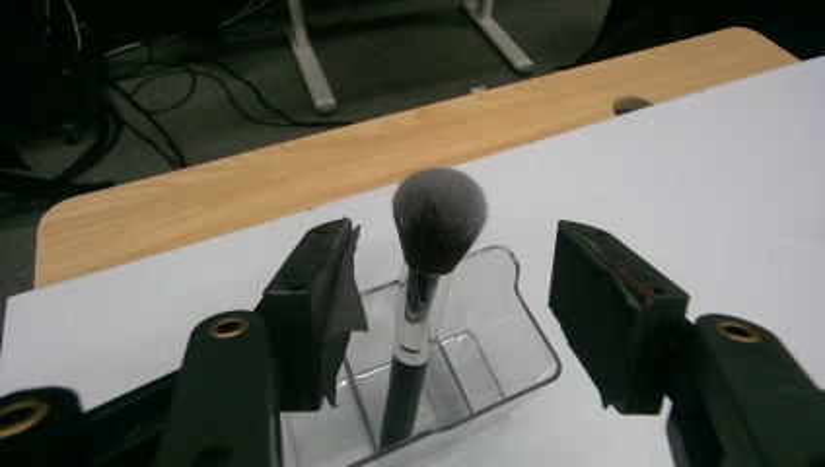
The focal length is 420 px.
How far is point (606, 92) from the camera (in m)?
0.45
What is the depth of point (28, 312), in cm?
27.1
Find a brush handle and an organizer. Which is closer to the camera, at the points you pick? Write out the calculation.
Brush handle: at (405, 374), depth ≈ 18.8 cm
Organizer: at (493, 360), depth ≈ 26.0 cm
Compare the depths: 18.8 < 26.0
Closer to the camera: brush handle
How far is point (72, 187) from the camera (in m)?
1.14
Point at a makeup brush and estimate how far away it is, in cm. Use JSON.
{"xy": [438, 203], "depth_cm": 14.5}
